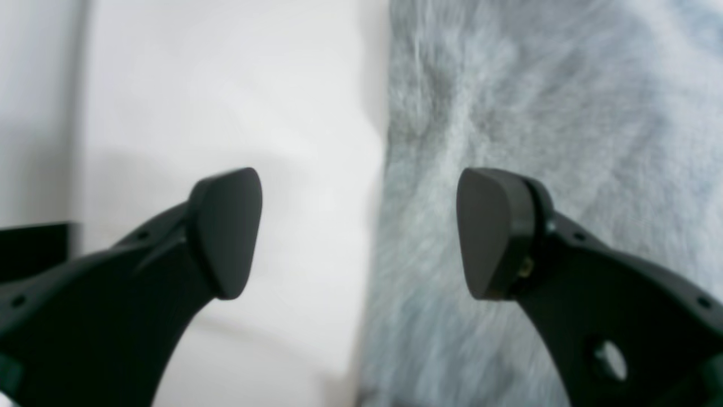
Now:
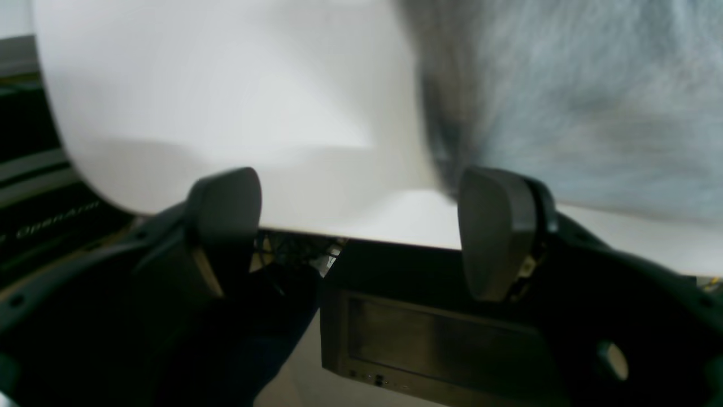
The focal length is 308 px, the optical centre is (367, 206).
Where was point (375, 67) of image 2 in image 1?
[305, 368]
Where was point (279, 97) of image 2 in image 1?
[243, 372]
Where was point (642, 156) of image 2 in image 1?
out of view
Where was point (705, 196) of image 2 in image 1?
out of view
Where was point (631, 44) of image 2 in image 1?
[446, 383]
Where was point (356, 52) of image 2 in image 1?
[294, 357]
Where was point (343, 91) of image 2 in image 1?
[285, 377]
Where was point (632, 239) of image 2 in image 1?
out of view
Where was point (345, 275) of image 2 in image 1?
out of view
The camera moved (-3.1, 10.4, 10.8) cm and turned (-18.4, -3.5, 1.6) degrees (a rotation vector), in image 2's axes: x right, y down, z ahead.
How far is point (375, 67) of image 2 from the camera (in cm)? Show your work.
In image 1: (305, 368)
Lens distortion: small
With the camera's turn undone = (305, 368) rotated by (18.4, 3.5, -1.6) degrees = (333, 257)
Disparity in y = 257 - 67 = 190 px
Pixels from centre = 257 - 206 = 51 px
Depth = (focal length × move down - pixels from centre × move ahead) / disparity = (308 × 10.4 - 51 × 10.8) / 190 = (3203.2 - 550.8) / 190 = 2652.4 / 190 = 14.0 cm
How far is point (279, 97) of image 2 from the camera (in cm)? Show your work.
In image 1: (243, 372)
Lens distortion: small
With the camera's turn undone = (243, 372) rotated by (18.4, 3.5, -1.6) degrees = (279, 260)
Disparity in y = 260 - 97 = 163 px
Pixels from centre = 260 - 206 = 54 px
Depth = (focal length × move down - pixels from centre × move ahead) / disparity = (308 × 10.4 - 54 × 10.8) / 163 = (3203.2 - 583.2) / 163 = 2620 / 163 = 16.1 cm
